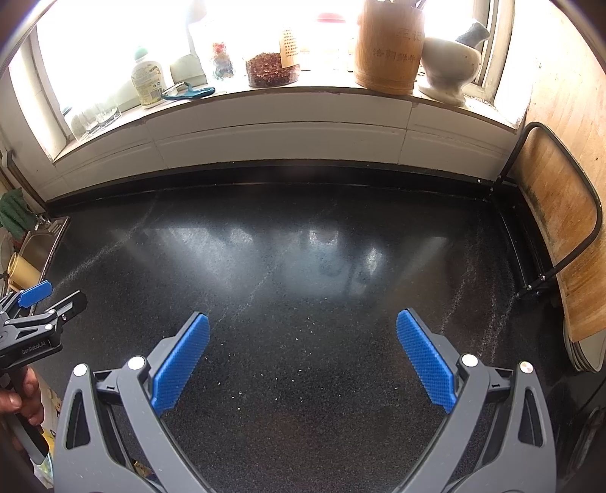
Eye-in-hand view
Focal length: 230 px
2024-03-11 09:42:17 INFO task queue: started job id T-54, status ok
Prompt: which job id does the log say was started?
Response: job T-54

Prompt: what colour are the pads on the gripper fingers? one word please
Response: blue

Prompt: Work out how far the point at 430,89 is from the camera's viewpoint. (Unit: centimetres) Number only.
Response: 24.3

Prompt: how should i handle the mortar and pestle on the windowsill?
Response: grip the bowl firmly with both hands and keep the pestle from falling out.

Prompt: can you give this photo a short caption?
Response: an empty dark countertop below a window

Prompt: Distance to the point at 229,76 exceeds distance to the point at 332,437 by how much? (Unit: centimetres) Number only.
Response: 7.5

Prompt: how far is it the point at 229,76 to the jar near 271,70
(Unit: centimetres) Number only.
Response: 7.5

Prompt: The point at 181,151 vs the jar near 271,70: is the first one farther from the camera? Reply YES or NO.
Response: YES.

